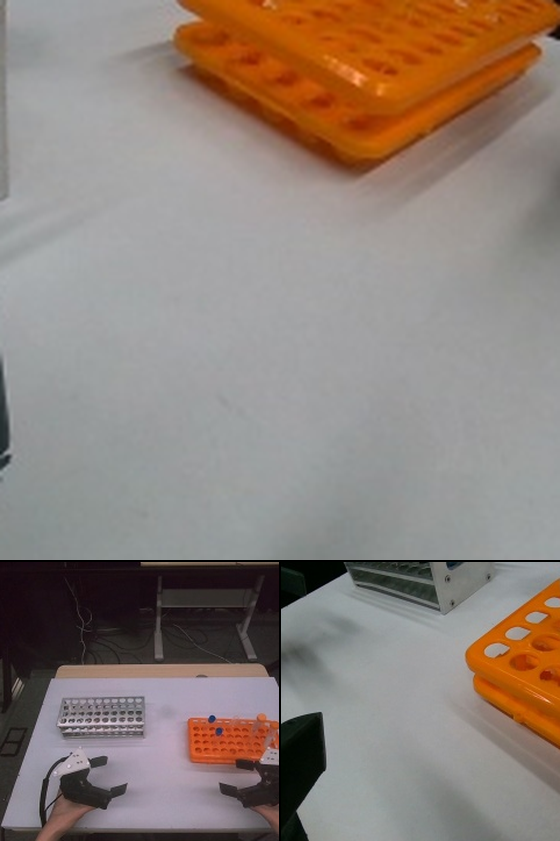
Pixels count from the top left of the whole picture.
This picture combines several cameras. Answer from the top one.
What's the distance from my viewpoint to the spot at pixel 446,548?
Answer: 18 cm
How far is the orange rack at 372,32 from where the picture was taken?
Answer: 32 cm
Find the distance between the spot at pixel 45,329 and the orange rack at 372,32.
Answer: 21 cm
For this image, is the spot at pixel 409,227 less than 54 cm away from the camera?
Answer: yep
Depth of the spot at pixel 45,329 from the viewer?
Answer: 20 cm
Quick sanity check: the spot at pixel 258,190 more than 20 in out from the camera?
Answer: nope
